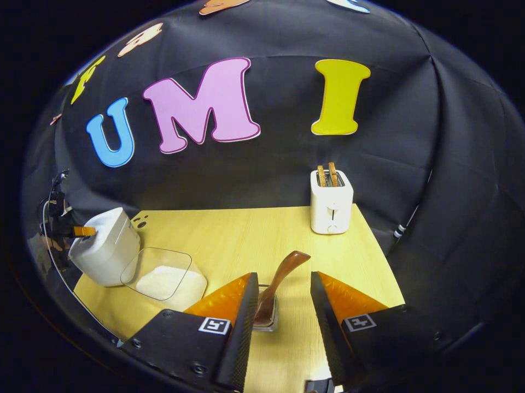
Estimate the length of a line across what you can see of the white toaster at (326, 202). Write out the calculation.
Actual size ≈ 11.8 cm
Opposite edges: (310, 202), (351, 202)
Apparent size = 351 - 310 = 41 px
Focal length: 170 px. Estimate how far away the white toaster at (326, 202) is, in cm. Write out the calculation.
Depth = focal length · actual size / apparent size = 170 · 11.8 / 41 = 48.9 cm
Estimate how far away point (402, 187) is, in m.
0.516
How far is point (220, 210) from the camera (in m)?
0.733
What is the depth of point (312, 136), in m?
0.501
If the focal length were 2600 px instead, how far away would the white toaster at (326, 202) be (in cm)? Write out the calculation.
Depth = focal length · actual size / apparent size = 2600 · 11.8 / 41 = 748.3 cm
